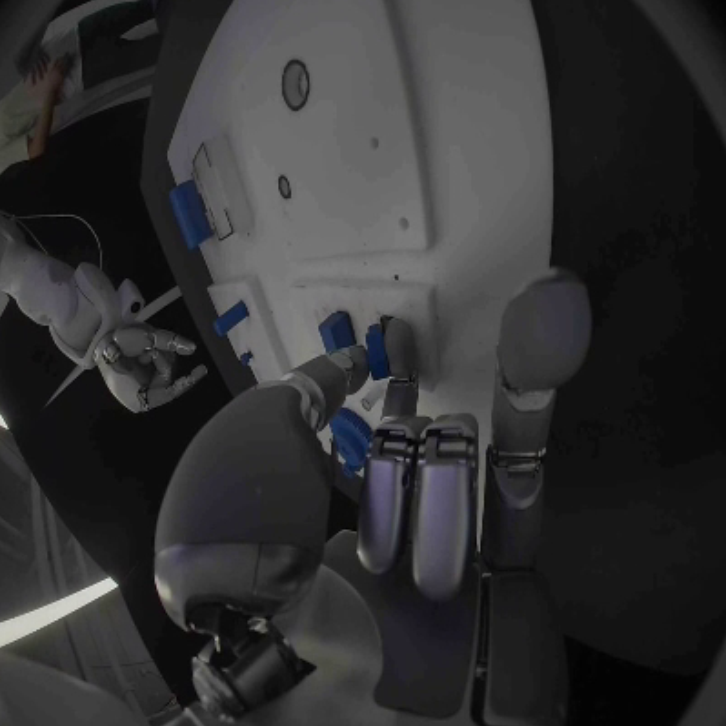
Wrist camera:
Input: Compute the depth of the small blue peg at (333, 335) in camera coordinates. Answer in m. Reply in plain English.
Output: The estimated depth of the small blue peg at (333, 335) from the camera is 0.155 m.
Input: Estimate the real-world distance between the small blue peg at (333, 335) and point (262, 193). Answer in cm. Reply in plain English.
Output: The Euclidean distance from the small blue peg at (333, 335) to point (262, 193) measures 11.0 cm.
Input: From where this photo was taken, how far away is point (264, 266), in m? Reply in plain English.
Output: The z-distance from the camera to point (264, 266) is 0.217 m.
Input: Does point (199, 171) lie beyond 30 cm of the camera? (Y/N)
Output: N
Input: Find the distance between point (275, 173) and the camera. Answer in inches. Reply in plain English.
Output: The distance between the lens and point (275, 173) is 5.5 in.
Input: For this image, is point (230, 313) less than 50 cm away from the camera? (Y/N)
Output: Y
